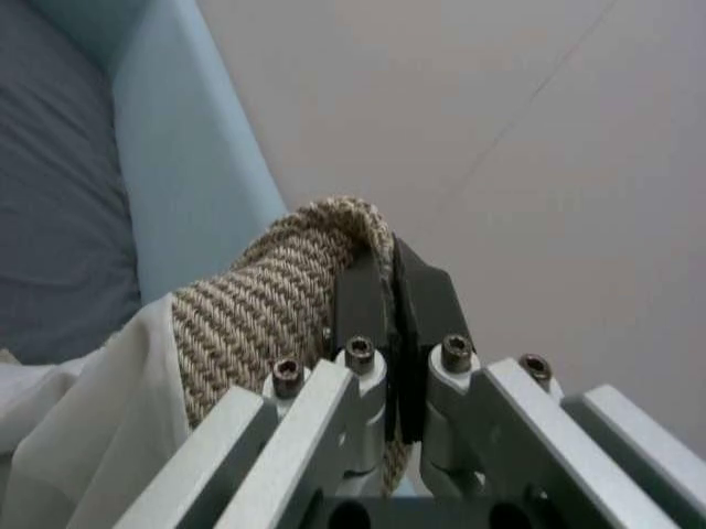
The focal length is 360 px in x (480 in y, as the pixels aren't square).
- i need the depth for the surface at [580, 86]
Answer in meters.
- roughly 0.612 m
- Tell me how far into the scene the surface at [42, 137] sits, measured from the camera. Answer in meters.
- roughly 0.799 m
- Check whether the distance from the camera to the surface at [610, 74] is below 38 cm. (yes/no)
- no
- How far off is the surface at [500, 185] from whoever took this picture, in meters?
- roughly 0.658 m
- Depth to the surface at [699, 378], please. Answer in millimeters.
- roughly 478 mm
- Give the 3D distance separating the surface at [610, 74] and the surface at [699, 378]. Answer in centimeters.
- roughly 37.5 cm
